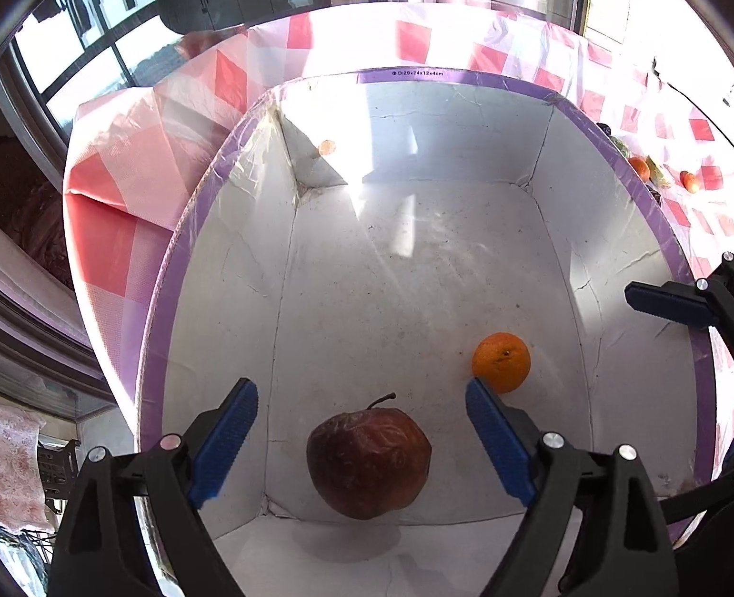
the small orange sticker at (326, 148)–the spot at (559, 200) distance: 8.5 inches
the spot at (559, 200)-the wrinkled dark red apple at (369, 465) closer to camera: the wrinkled dark red apple at (369, 465)
camera-to-small orange sticker at (326, 148) distance: 9.5 inches
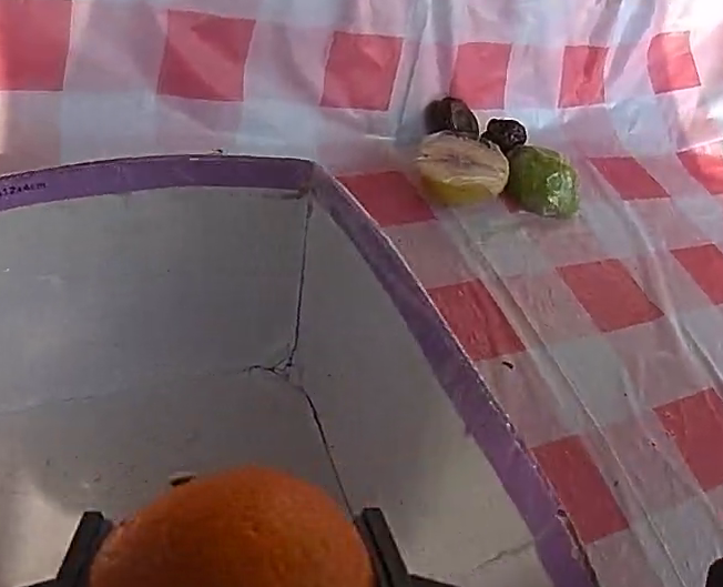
the open purple box at (472, 397)–the spot at (571, 576) distance: 2.3 inches
the spot at (350, 241)-the open purple box at (472, 397) closer to camera: the open purple box at (472, 397)
camera-to-spot at (299, 23) distance: 16.0 inches
